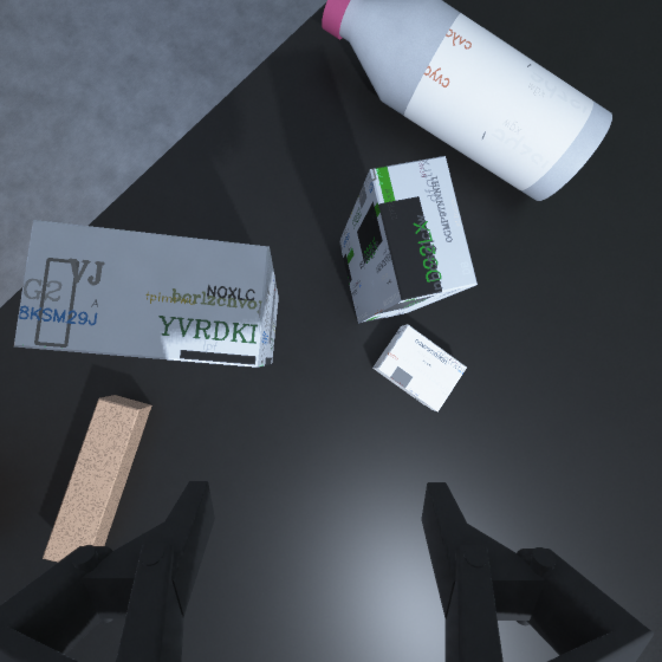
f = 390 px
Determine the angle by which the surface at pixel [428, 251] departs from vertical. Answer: Approximately 90°
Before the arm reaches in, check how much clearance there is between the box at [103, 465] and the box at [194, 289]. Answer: Approximately 3.2 cm
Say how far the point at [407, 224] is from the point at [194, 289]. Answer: Approximately 9.8 cm
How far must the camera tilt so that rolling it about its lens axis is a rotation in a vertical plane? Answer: Approximately 83°
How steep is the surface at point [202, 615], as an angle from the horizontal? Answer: Approximately 0°
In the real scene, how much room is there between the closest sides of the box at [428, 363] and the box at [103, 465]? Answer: Approximately 15.6 cm
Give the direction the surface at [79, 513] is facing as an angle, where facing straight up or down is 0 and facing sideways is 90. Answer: Approximately 0°
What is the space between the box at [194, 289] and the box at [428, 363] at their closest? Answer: Approximately 7.3 cm
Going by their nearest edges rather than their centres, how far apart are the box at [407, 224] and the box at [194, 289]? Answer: Approximately 5.3 cm
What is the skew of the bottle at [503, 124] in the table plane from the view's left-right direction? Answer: Approximately 31°
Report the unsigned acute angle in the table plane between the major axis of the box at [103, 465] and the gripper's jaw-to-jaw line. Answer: Approximately 74°
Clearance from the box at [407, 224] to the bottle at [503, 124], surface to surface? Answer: Approximately 7.1 cm
